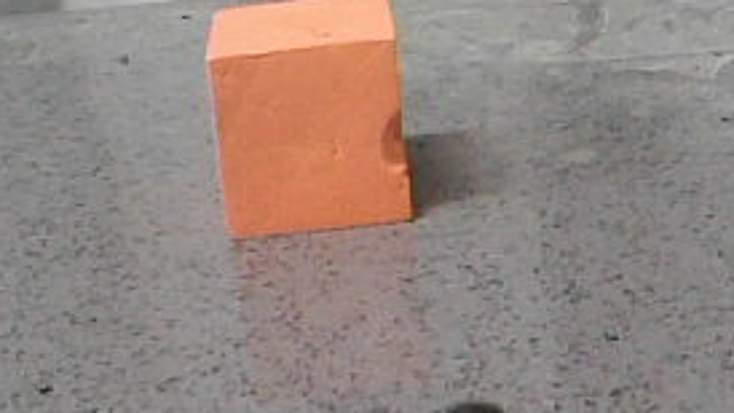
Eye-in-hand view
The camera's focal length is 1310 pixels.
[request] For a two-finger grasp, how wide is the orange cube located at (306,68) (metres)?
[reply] 0.055 metres
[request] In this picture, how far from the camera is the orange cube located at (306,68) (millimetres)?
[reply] 392 millimetres
